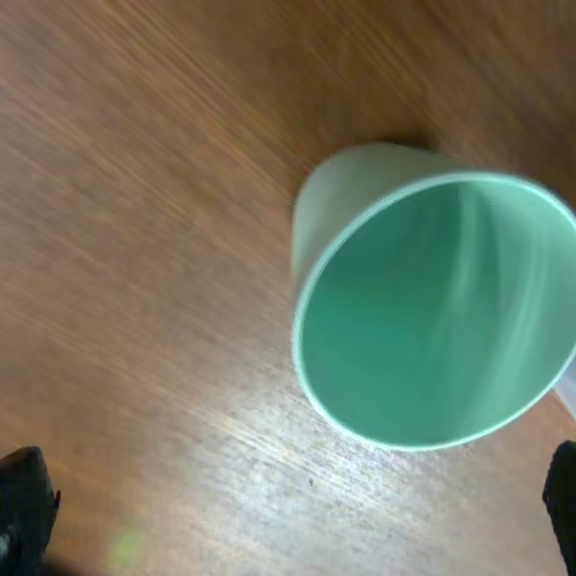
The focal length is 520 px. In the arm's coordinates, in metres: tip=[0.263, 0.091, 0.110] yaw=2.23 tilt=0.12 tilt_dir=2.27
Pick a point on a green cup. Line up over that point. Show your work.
Green cup: pixel (444, 269)
Going straight down, the gripper lands at: (267, 243)
Error right in the picture ≈ 0.066 m
Error up in the picture ≈ -0.005 m
Picture right, in the arm's axes = (cos(yaw), sin(yaw)) = (cos(2.23), sin(2.23)) = (-0.612, 0.790)
Picture up, in the arm's axes = (-sin(yaw), cos(yaw)) = (-0.790, -0.612)
Move = error right × picture right + error up × picture up = 0.066 × (-0.612, 0.790) + (-0.005) × (-0.790, -0.612) = (-0.036, 0.055) m
New position = tip + move = (0.263, 0.091) + (-0.036, 0.055) = (0.227, 0.146) m
Distance to move = √((-0.036)² + 0.055²) = 0.066 m
Lined up before the move (within 0.02 m)? 0.066 ≥ 0.02, so no
